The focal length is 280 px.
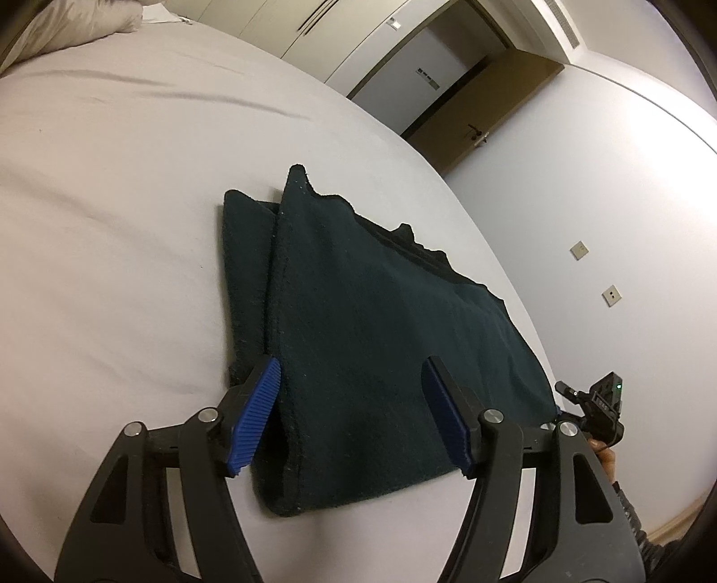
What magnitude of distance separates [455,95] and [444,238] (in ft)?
9.02

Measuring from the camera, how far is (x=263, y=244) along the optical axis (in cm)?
19.1

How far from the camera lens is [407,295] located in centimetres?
27.3

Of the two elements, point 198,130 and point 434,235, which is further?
point 434,235

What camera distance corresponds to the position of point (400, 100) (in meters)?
3.07

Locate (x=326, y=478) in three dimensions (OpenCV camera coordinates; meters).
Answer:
(-0.013, 0.101, 0.122)

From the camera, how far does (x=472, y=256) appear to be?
65.7 cm

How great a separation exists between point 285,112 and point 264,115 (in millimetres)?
88

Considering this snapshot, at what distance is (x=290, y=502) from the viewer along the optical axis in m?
0.10

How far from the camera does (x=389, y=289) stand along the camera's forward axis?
260mm

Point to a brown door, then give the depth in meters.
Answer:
(484, 112), 1.952 meters

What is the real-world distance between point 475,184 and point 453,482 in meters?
2.32

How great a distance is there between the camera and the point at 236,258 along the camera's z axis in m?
0.17

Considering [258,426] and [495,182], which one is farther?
[495,182]

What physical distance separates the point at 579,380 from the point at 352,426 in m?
1.56

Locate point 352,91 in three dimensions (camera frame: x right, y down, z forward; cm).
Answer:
(2.4, -200.6, 232.0)

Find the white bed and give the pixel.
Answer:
(112,224)

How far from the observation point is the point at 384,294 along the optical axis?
0.25 m

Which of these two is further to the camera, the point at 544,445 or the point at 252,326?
the point at 252,326

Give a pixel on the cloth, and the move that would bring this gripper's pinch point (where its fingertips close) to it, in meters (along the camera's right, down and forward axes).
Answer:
[371,340], offset (0.016, 0.005, 0.077)
